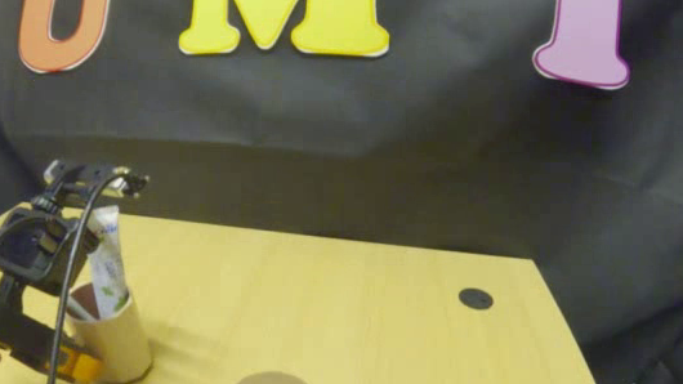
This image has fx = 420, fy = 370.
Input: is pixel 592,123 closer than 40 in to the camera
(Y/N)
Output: Y
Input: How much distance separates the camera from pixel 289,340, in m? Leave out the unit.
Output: 0.445
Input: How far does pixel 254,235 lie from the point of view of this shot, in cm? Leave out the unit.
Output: 69.8
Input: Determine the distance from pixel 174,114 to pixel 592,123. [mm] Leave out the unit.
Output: 692
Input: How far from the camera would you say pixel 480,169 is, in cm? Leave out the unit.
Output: 63.1
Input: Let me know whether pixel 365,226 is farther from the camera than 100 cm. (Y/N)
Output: N
